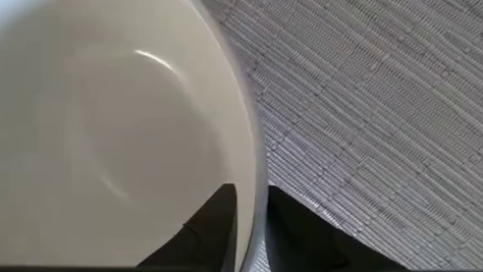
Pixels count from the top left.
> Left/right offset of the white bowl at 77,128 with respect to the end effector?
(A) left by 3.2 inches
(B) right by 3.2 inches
A
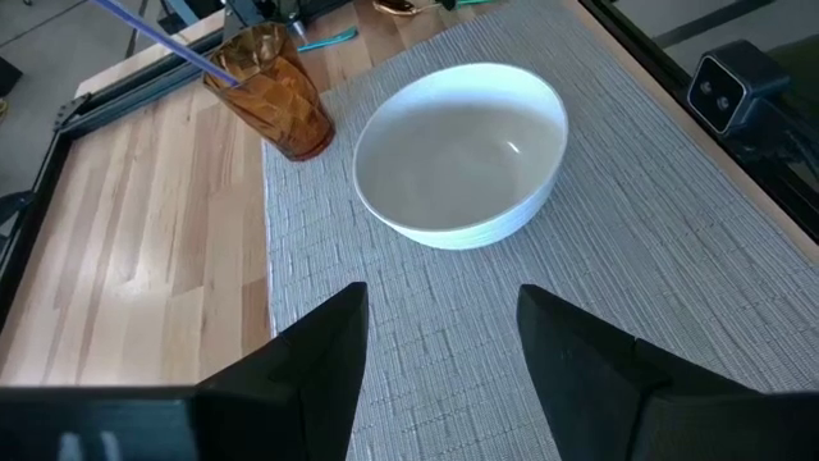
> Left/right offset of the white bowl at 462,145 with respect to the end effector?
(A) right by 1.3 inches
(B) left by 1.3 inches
A
